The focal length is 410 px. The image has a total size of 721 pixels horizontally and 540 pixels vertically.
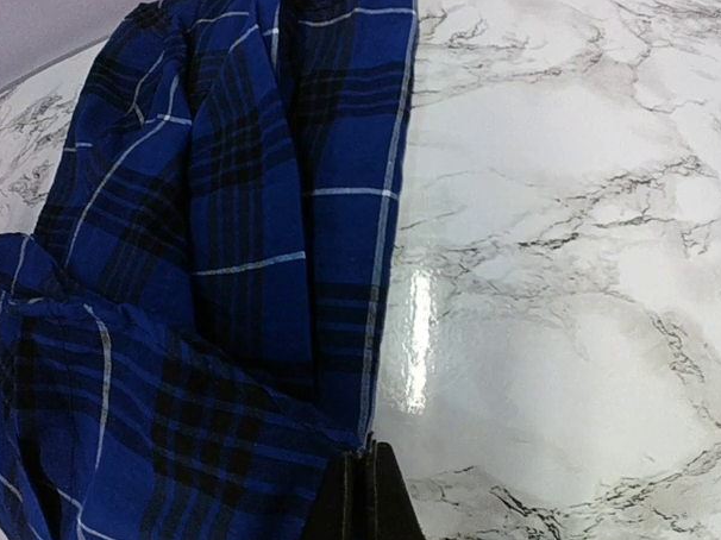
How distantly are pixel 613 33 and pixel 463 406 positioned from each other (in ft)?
0.80

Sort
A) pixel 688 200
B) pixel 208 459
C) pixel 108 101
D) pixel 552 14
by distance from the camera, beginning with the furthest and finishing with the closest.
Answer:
pixel 108 101 → pixel 552 14 → pixel 688 200 → pixel 208 459

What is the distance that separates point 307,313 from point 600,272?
0.437ft

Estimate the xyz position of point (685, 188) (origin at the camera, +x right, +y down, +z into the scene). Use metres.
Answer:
(0.172, -0.042, 0.166)

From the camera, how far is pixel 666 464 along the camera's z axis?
0.442ft

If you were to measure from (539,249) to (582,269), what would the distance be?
0.02m

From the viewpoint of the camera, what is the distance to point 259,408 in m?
0.14

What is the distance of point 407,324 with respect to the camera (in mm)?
178

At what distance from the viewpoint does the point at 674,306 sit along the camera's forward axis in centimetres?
15.4

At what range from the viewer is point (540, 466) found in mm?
149

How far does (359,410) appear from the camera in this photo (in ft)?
0.54

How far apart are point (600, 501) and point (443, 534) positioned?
2.78 inches

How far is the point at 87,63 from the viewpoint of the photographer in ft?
1.00

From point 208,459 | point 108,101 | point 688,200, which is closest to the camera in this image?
point 208,459

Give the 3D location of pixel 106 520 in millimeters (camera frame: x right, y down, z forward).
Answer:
(-106, 107, 128)

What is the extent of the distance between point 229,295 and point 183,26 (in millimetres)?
216

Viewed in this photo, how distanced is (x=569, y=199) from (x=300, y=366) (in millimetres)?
146

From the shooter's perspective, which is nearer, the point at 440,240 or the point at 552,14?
the point at 440,240

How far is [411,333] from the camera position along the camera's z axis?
17.7 cm

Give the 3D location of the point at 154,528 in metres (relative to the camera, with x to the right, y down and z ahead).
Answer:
(-0.081, 0.104, 0.126)

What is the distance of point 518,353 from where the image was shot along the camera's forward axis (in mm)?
165

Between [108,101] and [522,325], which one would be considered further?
[108,101]

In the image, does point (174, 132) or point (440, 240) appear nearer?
point (440, 240)
